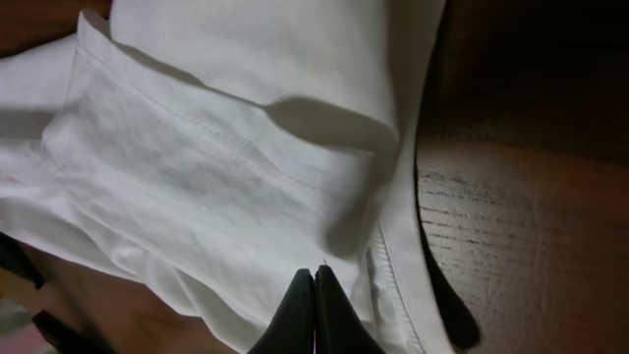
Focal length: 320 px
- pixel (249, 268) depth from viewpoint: 16.6 cm.
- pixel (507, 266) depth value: 11.1 cm.
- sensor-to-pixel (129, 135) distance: 17.0 cm.
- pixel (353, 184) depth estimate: 11.8 cm.
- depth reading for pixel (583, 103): 8.2 cm.
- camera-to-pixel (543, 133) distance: 8.9 cm.
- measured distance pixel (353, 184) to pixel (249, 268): 8.2 cm.
